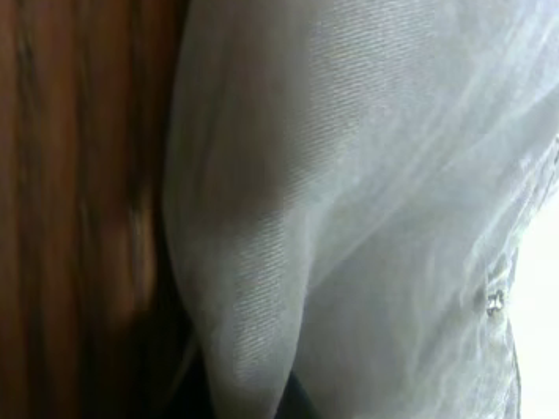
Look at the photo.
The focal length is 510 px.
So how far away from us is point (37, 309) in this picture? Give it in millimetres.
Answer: 76 mm
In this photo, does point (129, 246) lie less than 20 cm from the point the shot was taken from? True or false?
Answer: True
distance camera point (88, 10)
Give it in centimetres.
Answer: 7.6 cm
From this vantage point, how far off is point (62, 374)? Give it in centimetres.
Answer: 8.1 cm
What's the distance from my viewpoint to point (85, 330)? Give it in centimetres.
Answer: 8.4 cm
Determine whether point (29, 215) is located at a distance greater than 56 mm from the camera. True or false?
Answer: True
